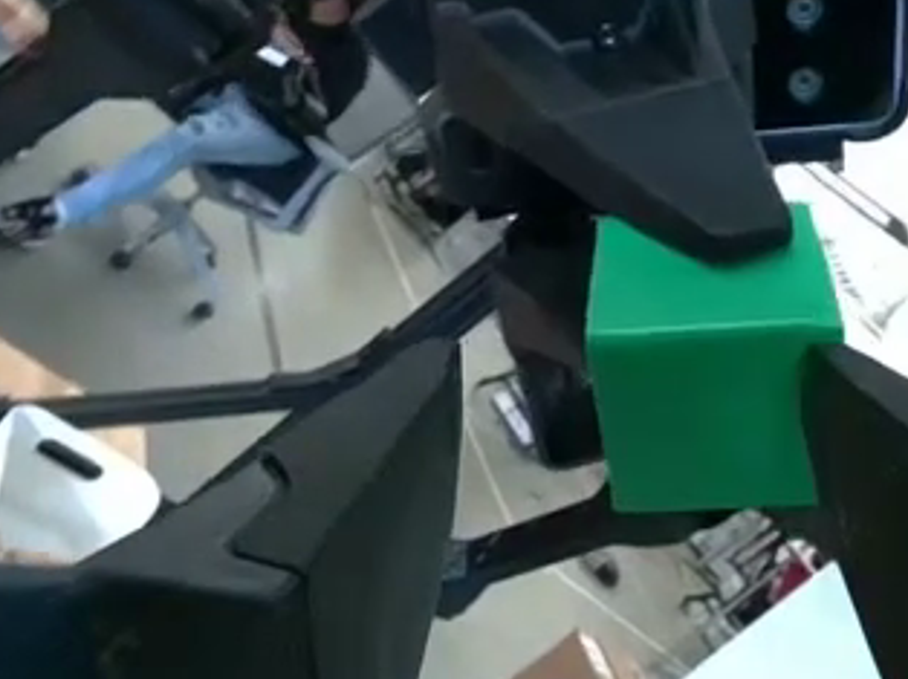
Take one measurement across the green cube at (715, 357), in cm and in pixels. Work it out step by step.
Real size ≈ 3.2 cm
Edges: (713, 266), (720, 506)
Apparent size = √((720 - 713)² + (506 - 266)²) = 240 px
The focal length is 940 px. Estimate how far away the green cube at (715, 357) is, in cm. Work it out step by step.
Depth = focal length × real size / apparent size = 940 × 3.2 / 240 = 12.5 cm
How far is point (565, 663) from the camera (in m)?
3.437
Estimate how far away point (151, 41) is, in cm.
52.2
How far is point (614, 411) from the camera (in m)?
0.122
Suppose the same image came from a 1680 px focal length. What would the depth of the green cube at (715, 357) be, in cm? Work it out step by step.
Depth = focal length × real size / apparent size = 1680 × 3.2 / 240 = 22.4 cm
